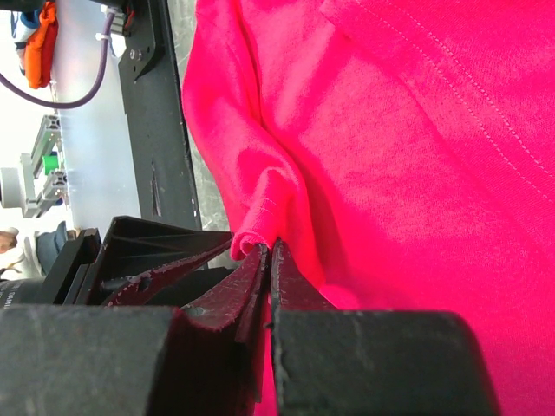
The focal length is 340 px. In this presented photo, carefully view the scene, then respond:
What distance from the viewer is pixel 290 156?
0.209 m

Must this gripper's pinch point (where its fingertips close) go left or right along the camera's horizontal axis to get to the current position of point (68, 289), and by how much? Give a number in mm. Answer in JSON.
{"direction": "left", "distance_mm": 105}

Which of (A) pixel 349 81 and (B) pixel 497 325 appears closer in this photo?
(B) pixel 497 325

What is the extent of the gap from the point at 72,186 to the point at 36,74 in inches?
10.81

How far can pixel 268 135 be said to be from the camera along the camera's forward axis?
0.200 meters

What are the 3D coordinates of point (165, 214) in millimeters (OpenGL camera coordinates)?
(-120, -8, -343)

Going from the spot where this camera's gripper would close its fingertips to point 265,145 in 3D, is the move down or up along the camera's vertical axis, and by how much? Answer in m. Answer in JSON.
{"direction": "up", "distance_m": 0.053}

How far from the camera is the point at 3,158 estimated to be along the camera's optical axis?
2.922 feet

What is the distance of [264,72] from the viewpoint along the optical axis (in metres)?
0.221

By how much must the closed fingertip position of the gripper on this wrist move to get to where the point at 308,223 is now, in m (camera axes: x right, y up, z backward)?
(0.018, 0.009, -0.034)

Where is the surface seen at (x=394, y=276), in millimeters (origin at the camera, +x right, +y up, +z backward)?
(53, -34, -163)

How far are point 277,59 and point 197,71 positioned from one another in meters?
0.070

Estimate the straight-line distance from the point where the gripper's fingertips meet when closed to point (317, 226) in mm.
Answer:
54

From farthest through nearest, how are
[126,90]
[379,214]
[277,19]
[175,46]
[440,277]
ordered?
[126,90], [175,46], [277,19], [379,214], [440,277]

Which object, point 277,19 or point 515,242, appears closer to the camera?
point 515,242

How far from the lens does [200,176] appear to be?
0.295 m

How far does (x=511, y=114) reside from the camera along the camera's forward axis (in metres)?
0.118

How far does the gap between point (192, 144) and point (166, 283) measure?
145 millimetres

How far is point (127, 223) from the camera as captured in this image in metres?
0.225

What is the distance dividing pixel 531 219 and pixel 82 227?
0.668 metres

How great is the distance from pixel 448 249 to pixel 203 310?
0.111 metres

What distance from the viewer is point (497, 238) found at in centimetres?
12.9

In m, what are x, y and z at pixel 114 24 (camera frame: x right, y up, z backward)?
(-0.196, 0.210, -0.389)

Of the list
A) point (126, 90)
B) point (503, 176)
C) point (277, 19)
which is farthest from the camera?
point (126, 90)

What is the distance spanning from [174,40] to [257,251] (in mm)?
272

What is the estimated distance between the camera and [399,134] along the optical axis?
0.156 meters

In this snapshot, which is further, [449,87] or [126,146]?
[126,146]
